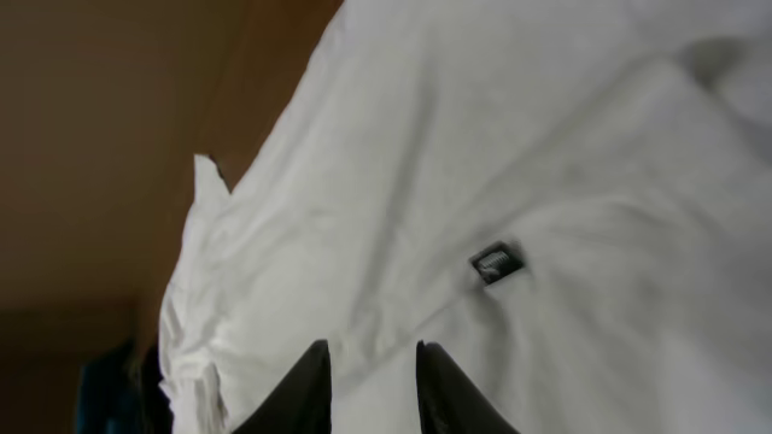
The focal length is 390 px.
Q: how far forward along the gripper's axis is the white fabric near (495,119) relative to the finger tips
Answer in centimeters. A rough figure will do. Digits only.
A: 9
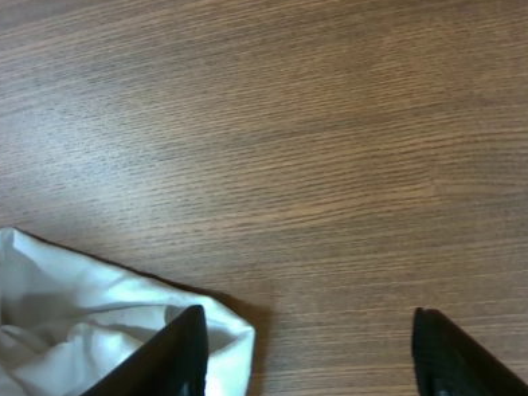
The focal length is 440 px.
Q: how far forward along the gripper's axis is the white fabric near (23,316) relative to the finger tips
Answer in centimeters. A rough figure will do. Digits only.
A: 14
